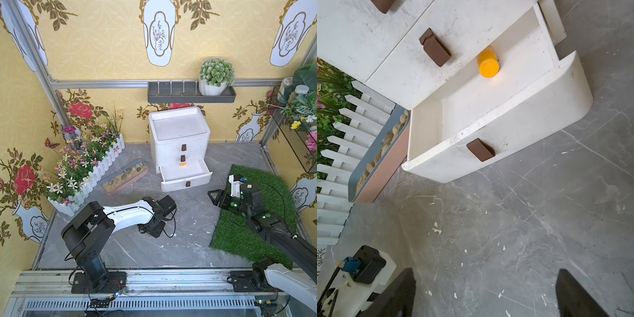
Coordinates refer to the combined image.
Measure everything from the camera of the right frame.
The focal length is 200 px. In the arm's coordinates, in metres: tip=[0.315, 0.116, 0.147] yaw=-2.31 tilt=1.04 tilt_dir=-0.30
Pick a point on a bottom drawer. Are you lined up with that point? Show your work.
Bottom drawer: pixel (529, 118)
Spot straight below the gripper: (562, 272)
Offset right in the picture ≈ 0.001 m
Offset up in the picture ≈ 0.144 m
Picture right, in the arm's axes = (cos(yaw), sin(yaw)) = (cos(-2.31), sin(-2.31)) = (-0.674, -0.739)
Picture up, in the arm's axes = (-sin(yaw), cos(yaw)) = (0.739, -0.674)
Move = offset right · picture right + offset up · picture up = 0.001 · (-0.674, -0.739) + 0.144 · (0.739, -0.674) = (0.106, -0.098) m
Goal = tip + move = (0.315, 0.116) + (0.106, -0.098) = (0.421, 0.018) m
Distance to move = √(0.106² + (-0.098)²) = 0.144 m
Lined up (within 0.02 m)? 0.144 ≥ 0.02, so no
